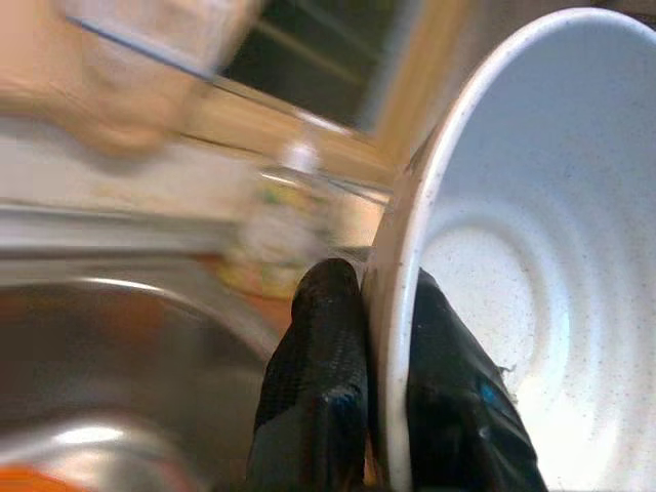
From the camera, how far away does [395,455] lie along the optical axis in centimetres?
6.0

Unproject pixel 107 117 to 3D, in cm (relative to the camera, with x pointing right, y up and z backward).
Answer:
(-18.6, 10.8, -33.8)

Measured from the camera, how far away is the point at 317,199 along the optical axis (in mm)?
401

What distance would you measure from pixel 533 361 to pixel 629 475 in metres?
0.050

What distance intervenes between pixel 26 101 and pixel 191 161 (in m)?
0.153

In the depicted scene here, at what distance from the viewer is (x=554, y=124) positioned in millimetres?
120

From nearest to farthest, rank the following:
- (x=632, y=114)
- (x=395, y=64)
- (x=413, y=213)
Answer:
(x=413, y=213) → (x=632, y=114) → (x=395, y=64)

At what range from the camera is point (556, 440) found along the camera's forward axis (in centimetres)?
14.8

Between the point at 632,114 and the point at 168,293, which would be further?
the point at 168,293

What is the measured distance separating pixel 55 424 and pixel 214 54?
1.082 feet

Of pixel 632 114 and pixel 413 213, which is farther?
pixel 632 114

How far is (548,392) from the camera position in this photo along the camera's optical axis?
0.498ft

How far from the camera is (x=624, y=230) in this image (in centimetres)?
14.9

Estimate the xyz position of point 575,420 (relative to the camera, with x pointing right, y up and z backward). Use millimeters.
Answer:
(90, -64, -151)

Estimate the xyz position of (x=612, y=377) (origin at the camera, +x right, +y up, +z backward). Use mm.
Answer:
(106, -49, -154)

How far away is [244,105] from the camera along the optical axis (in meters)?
0.485

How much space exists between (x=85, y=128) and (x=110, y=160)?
3.8 centimetres

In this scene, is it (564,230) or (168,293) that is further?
(168,293)

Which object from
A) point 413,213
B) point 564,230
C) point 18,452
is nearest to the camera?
point 413,213

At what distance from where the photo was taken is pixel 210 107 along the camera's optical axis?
0.432 m

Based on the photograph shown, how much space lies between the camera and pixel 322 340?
0.063 m

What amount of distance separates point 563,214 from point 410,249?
10.9 centimetres

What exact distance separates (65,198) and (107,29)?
152mm
